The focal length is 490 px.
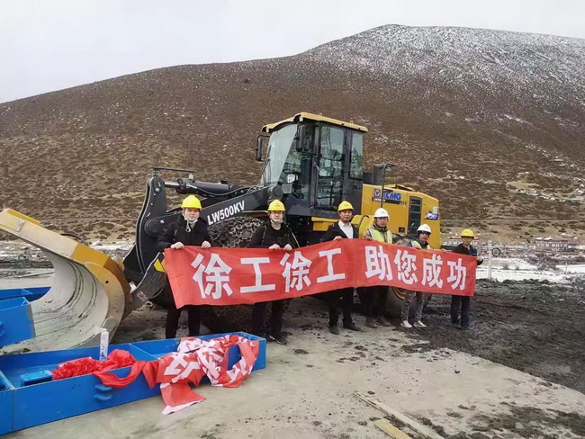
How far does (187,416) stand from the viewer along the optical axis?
13.0 feet

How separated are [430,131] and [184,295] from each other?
4030 centimetres

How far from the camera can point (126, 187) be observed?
97.4ft

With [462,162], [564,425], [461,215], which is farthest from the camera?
[462,162]

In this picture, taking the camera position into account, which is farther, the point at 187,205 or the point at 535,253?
the point at 535,253

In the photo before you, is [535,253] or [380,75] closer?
[535,253]

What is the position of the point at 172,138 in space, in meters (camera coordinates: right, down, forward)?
(-8.95, -6.07, 36.72)

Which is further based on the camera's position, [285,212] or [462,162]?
[462,162]

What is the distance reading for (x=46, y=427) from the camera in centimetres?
364

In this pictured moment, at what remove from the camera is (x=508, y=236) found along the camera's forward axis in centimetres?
2412

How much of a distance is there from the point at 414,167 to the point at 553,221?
10612 mm

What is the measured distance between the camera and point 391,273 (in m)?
7.14

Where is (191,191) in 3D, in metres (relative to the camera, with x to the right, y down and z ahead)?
(-1.49, -0.42, 7.24)

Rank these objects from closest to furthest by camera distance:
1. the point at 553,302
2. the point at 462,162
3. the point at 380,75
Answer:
1. the point at 553,302
2. the point at 462,162
3. the point at 380,75

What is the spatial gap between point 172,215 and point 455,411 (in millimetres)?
3894

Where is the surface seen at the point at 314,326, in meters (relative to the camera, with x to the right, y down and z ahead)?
(0.32, 1.56, 7.19)

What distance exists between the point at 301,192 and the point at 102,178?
26.5m

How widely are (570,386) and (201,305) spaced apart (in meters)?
4.11

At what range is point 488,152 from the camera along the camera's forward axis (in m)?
40.1

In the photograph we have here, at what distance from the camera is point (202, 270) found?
5613mm

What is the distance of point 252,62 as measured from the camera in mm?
56156

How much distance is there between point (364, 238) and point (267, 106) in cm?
3787

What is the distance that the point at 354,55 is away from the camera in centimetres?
6128
